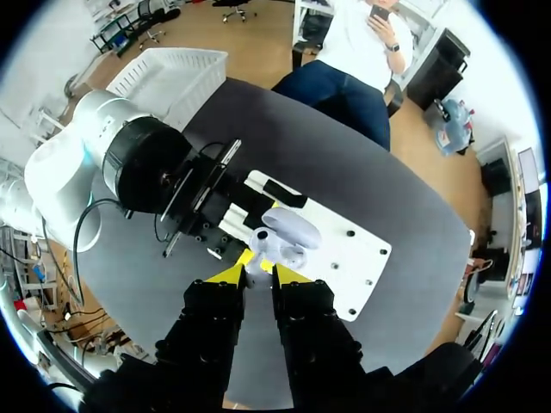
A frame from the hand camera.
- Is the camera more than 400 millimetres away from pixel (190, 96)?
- Nope.
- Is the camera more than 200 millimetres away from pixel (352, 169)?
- Yep.
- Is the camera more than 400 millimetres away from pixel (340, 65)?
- Yep.
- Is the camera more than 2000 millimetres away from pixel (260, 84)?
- Nope.
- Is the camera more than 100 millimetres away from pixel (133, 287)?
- Yep.
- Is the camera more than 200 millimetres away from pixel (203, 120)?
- Yep.
